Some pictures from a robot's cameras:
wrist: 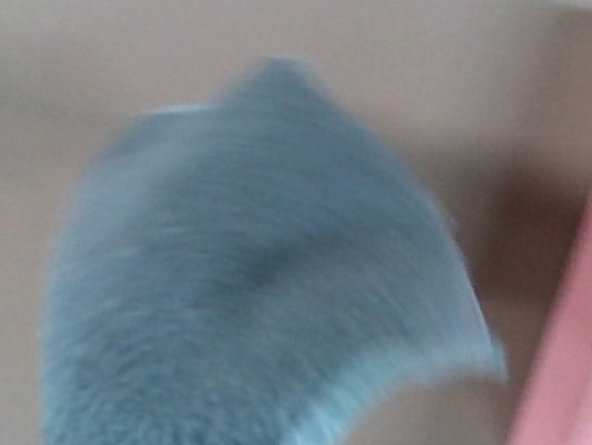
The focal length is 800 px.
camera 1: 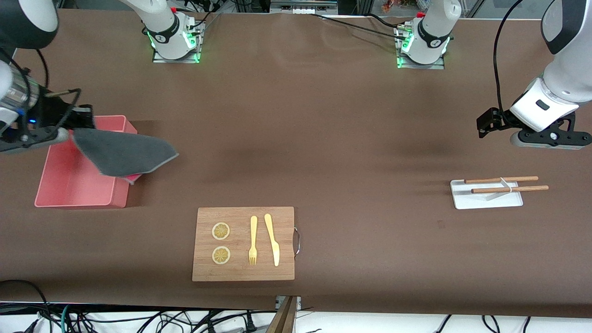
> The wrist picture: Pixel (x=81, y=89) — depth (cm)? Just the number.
48.0
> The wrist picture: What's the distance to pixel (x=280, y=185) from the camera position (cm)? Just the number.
15.1
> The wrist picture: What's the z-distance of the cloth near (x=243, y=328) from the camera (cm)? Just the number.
13.1
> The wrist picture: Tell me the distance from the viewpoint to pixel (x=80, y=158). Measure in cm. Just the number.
49.4
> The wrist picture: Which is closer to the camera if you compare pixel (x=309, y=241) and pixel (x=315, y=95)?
pixel (x=309, y=241)
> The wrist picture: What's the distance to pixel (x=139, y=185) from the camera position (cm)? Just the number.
14.8
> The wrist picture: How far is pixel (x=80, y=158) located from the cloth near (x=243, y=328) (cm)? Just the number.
38.9
